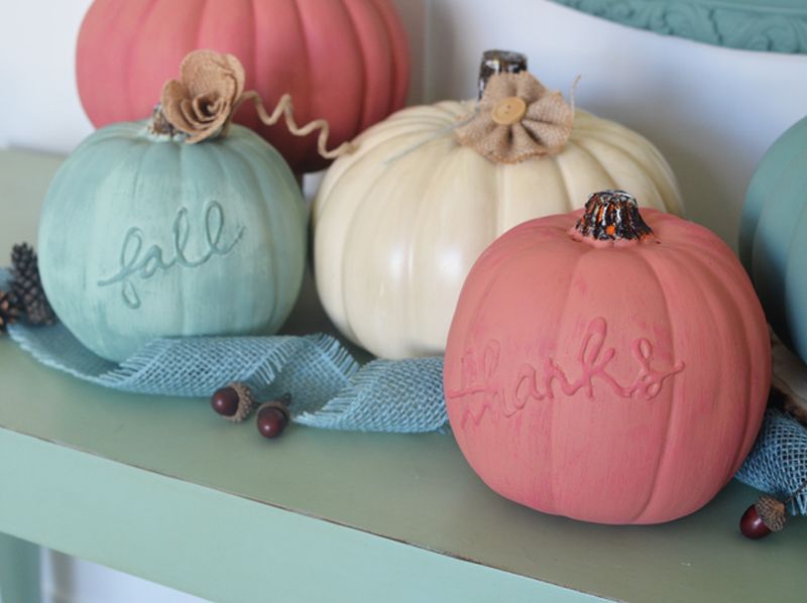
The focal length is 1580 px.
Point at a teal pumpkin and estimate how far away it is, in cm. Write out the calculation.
Position in the image: (171, 239)
Edges: (40, 251), (305, 225)
Span in the image = √((305 − 40)² + (251 − 225)²) = 266 px
True span ≈ 19.6 cm
Distance = focal length × true span / span in the image = 1580 × 19.6 / 266 = 116.4 cm
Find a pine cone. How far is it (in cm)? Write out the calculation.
Position in the image: (29, 286)
Edges: (16, 245), (40, 324)
Span in the image = √((40 − 16)² + (324 − 245)²) = 83 px
True span ≈ 6.6 cm
Distance = focal length × true span / span in the image = 1580 × 6.6 / 83 = 125.6 cm
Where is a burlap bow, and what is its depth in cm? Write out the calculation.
Position in the image: (517, 120)
Edges: (456, 130), (573, 111)
Span in the image = √((573 − 456)² + (130 − 111)²) = 119 px
True span ≈ 8.6 cm
Distance = focal length × true span / span in the image = 1580 × 8.6 / 119 = 114.2 cm
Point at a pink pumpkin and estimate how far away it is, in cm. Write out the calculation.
Position in the image: (607, 364)
Edges: (450, 418), (759, 310)
Span in the image = √((759 − 450)² + (418 − 310)²) = 327 px
True span ≈ 20.4 cm
Distance = focal length × true span / span in the image = 1580 × 20.4 / 327 = 98.6 cm
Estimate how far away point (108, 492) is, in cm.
109.9
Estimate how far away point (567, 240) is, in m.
1.02
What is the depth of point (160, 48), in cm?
129.0
